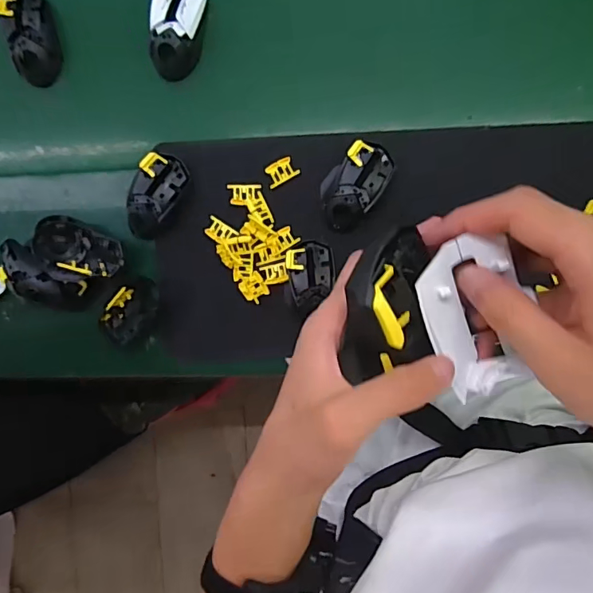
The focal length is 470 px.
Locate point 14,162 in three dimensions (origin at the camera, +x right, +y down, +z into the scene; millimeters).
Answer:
(-409, -192, 741)

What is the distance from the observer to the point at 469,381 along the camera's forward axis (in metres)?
0.235

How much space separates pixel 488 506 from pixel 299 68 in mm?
666

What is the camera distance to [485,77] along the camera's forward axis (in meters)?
0.630

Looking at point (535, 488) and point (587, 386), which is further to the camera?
point (535, 488)

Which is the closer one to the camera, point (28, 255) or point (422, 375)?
point (422, 375)

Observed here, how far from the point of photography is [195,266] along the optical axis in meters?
0.692

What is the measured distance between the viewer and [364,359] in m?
0.224

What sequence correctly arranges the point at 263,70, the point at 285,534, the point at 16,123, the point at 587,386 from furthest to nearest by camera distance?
the point at 16,123
the point at 263,70
the point at 285,534
the point at 587,386

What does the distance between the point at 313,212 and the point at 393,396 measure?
1.552ft

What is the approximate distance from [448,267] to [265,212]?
467 millimetres

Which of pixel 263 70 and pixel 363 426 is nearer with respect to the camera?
pixel 363 426

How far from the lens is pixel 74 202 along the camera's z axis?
28.24 inches

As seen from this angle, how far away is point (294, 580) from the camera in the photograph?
0.886 feet

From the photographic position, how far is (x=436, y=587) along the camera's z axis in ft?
0.752

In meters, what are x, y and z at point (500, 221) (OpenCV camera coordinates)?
(0.091, -0.032, 0.206)

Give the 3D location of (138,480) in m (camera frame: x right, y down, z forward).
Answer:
(-0.535, 0.639, 1.617)

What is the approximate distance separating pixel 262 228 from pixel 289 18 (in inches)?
12.75

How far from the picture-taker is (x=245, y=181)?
2.176 ft

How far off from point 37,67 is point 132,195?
9.09 inches

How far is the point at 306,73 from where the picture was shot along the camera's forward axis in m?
0.736

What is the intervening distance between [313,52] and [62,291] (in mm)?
508

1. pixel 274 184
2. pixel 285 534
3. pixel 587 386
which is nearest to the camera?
pixel 587 386
